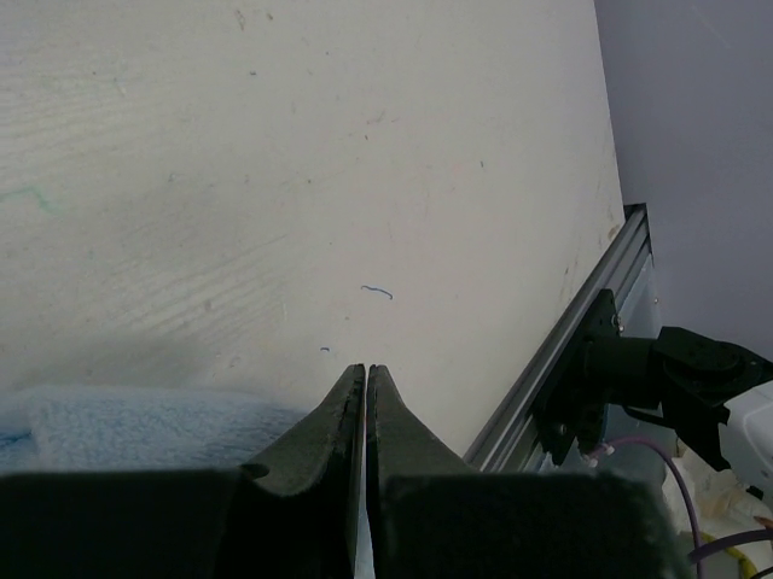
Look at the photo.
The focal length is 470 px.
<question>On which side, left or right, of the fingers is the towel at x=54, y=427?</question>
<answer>The towel at x=54, y=427? left.</answer>
